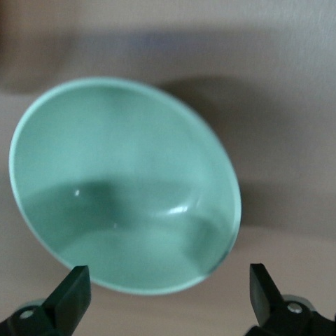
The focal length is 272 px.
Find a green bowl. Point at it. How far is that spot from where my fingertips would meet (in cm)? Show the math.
Where the fingertips would meet: pixel (170, 267), depth ≈ 16.4 cm
Green bowl: pixel (124, 185), depth ≈ 19.9 cm
Forward = object depth − fingertip depth = 19.9 − 16.4 = 3.5 cm
Right of the fingertips ≈ -3.6 cm
Down from the fingertips ≈ -4.7 cm
Straight-line distance = √(forward² + right² + down²) = √(3.5² + (-3.6)² + (-4.7)²) = 6.9 cm
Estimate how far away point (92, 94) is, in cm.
15.4
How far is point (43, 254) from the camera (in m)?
0.262
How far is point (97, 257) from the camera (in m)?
0.189
